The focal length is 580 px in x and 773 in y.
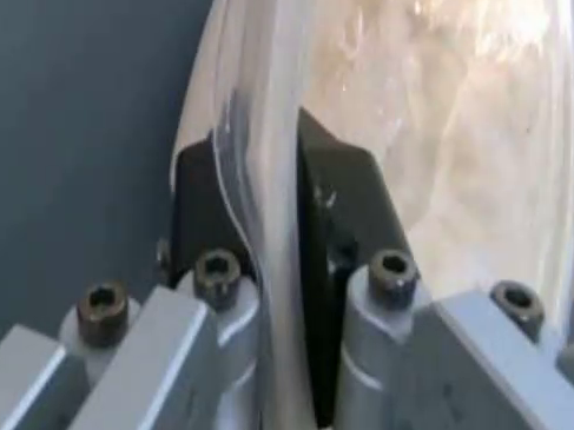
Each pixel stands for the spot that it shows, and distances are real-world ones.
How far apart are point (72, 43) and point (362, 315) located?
88 millimetres

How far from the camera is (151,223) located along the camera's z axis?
0.493ft

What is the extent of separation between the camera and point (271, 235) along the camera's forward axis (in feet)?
0.362

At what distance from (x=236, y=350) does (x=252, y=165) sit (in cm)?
2.7

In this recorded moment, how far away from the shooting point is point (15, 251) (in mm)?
123

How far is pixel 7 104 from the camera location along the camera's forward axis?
0.124m

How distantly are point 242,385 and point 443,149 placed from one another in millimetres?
113

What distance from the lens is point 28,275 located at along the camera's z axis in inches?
4.90

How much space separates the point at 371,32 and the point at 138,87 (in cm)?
7.2

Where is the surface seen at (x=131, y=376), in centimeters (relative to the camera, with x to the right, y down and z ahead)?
(-2.0, 1.6, 7.5)

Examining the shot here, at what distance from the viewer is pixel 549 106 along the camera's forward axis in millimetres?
198

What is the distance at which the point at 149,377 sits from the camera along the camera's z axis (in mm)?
75

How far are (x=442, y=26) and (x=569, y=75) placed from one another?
0.049 m

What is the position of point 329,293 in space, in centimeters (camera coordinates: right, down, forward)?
(0.7, 1.1, 10.8)

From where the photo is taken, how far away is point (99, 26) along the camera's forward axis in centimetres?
14.4

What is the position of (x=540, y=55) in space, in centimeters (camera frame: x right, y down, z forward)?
(8.1, -3.9, 19.5)

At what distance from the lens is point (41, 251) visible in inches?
5.01

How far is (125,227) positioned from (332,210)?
0.058 meters
